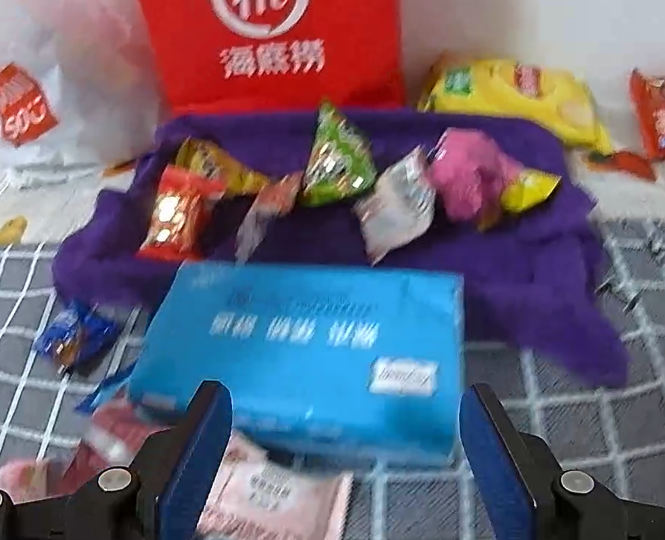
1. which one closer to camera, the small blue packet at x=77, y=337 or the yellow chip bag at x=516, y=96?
The small blue packet.
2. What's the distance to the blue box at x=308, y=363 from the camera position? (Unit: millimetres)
About 196 millimeters.
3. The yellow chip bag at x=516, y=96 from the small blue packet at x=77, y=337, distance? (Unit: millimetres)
About 418 millimeters.
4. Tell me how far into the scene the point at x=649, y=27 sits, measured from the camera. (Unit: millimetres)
About 364 millimeters.
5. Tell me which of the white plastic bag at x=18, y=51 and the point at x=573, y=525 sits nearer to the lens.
The point at x=573, y=525.
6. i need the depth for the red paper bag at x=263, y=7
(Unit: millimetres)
About 336 millimeters.
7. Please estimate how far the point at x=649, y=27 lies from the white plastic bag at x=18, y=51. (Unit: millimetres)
About 645 millimeters.
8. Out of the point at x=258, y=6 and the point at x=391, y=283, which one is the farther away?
The point at x=258, y=6.
